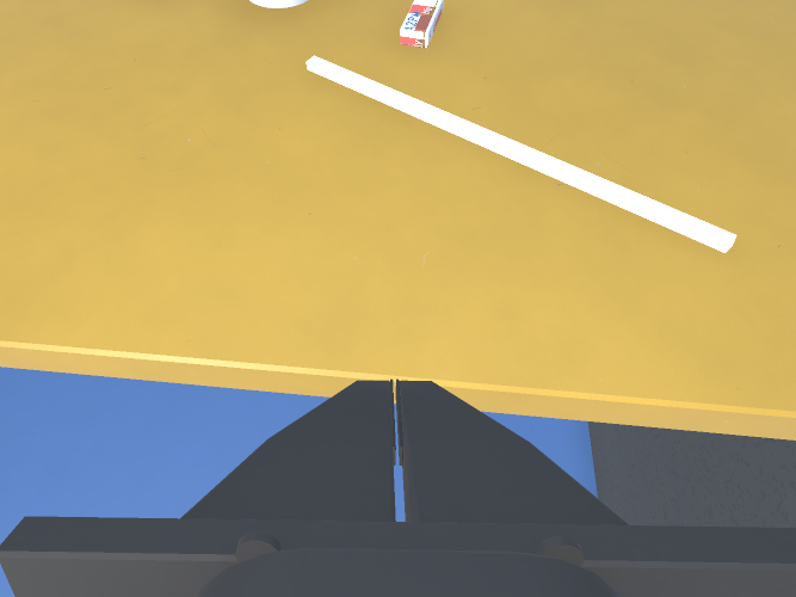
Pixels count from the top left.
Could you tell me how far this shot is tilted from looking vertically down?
33 deg.
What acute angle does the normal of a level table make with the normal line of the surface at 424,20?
1 deg.
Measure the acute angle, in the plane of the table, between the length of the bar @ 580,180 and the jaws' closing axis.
35 deg.
